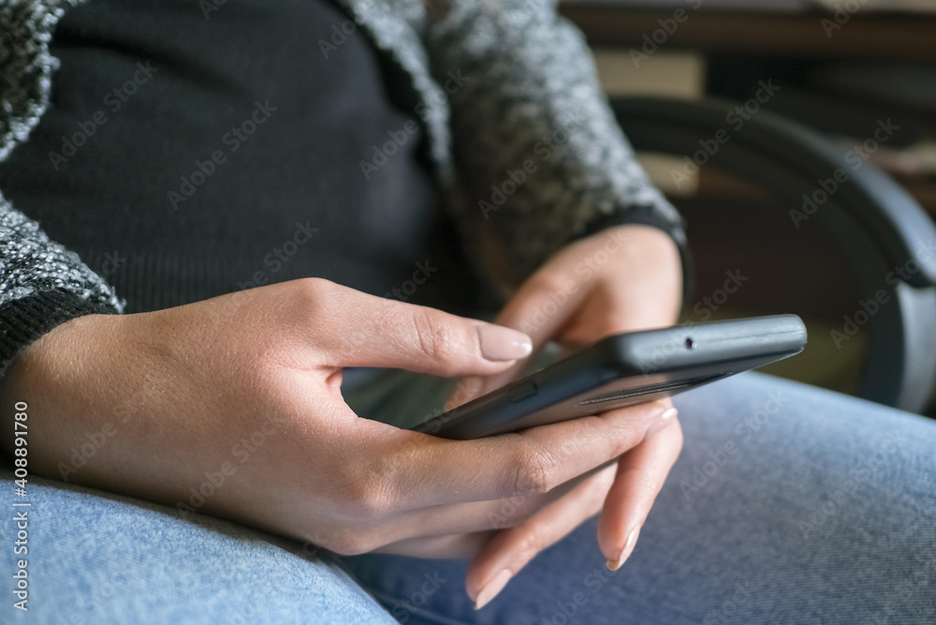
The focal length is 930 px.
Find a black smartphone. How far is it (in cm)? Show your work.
Position in the image: (626, 374)
Opposite edges: (416, 430), (803, 326)
Size in the image = sqrt((803 - 416)^2 + (430 - 326)^2) = 401 px
Physical size: about 12.0 cm
Distance from the camera = focal length * physical size / size in the image = 930 * 12.0 / 401 = 27.8 cm
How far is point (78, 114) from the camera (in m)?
0.388
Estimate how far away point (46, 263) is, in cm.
31.9
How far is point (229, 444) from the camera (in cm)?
30.3
